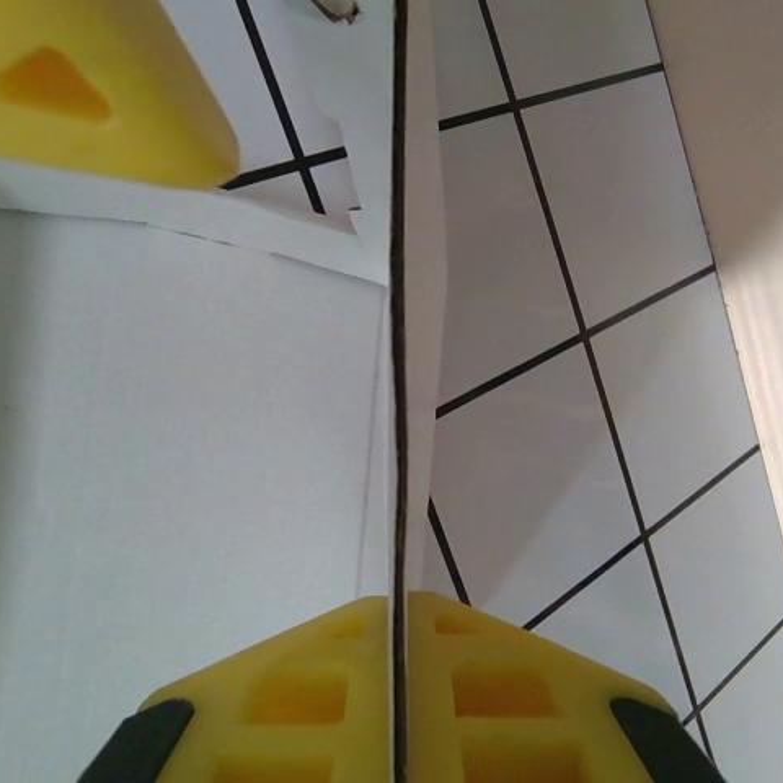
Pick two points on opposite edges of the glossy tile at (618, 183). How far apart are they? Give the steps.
Real size ≈ 9.4 cm
Edges: (592, 91), (649, 294)
Size in the image = √((649 − 592)² + (294 − 91)²) = 211 px
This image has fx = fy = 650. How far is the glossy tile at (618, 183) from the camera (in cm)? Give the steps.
Depth = focal length × real size / size in the image = 650 × 9.4 / 211 = 29.0 cm
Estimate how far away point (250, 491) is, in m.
0.210
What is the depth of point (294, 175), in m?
0.217
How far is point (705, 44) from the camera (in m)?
0.285
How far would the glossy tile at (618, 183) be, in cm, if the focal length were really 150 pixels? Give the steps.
Depth = focal length × real size / size in the image = 150 × 9.4 / 211 = 6.7 cm
